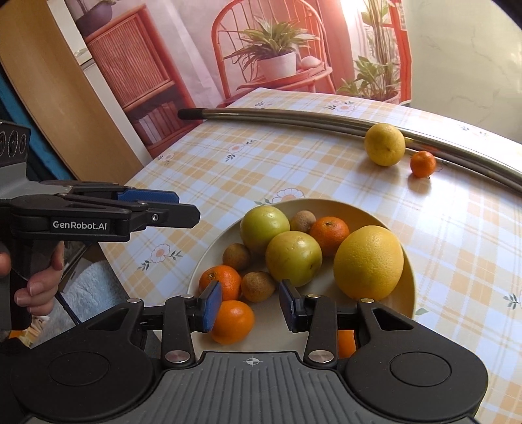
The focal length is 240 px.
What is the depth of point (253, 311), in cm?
21.1
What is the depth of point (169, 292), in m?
0.260
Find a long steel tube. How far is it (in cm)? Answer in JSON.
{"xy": [338, 125], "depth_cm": 34.3}
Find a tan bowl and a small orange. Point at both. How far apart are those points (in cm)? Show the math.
Tan bowl: at (270, 334), depth ≈ 19.3 cm
Small orange: at (225, 274), depth ≈ 21.0 cm
Offset across the image ≈ 6.3 cm
Depth offset = 21.0 − 19.3 = 1.7 cm
Total distance = √(offset across the image² + depth offset²) = √(6.3² + 1.7²) = 6.5 cm
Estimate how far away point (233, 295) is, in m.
0.207
